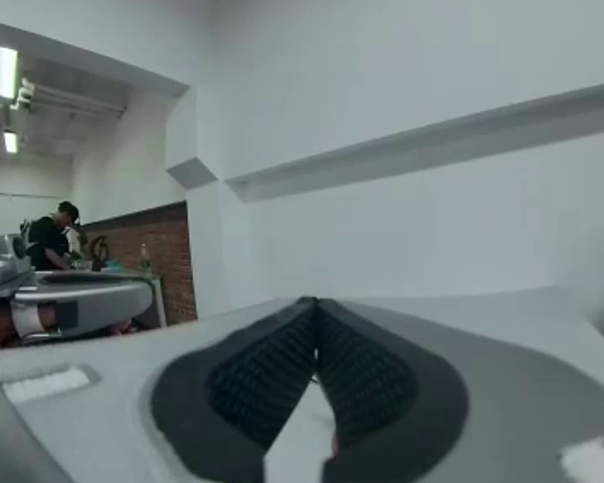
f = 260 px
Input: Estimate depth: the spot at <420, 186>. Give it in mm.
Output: 1041 mm from the camera.
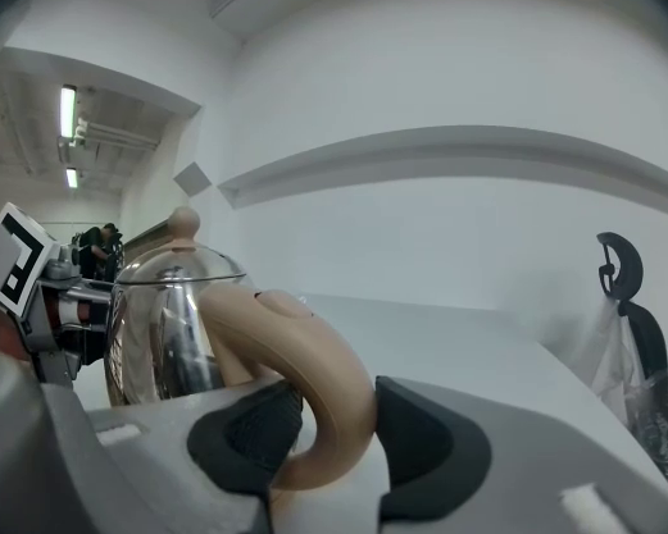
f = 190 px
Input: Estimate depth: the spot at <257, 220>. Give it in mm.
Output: 1248 mm from the camera.
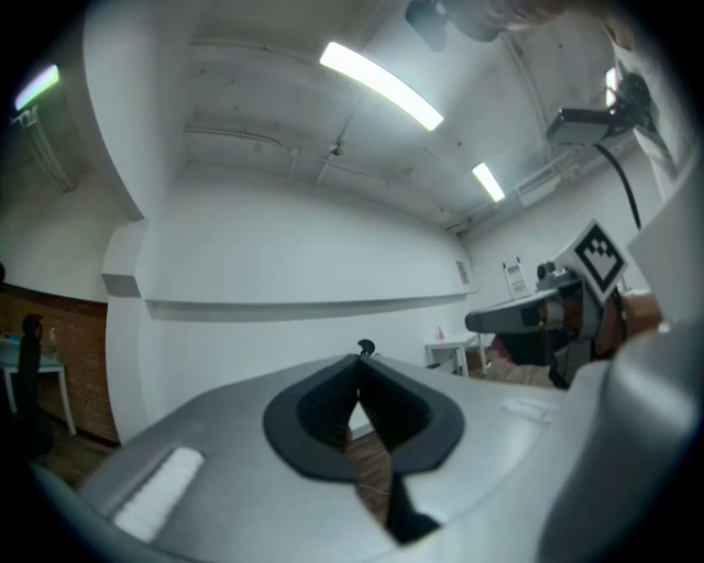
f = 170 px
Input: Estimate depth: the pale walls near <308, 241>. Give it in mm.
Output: 1677 mm from the camera.
